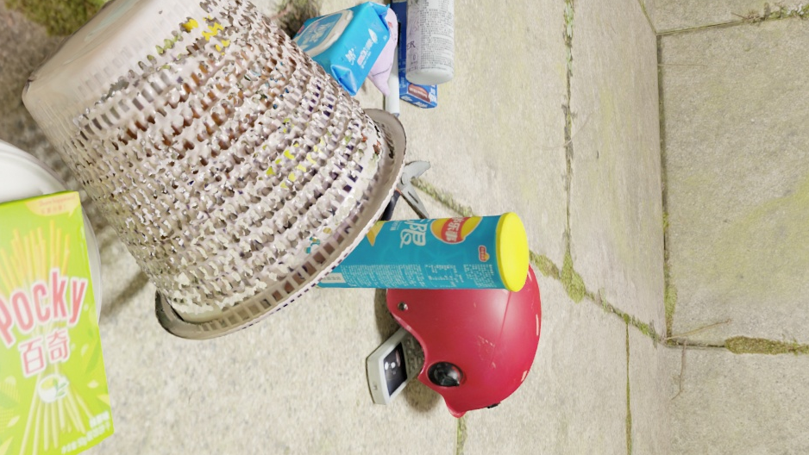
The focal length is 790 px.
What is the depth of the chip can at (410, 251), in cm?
77.0
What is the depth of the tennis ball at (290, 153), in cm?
74.2
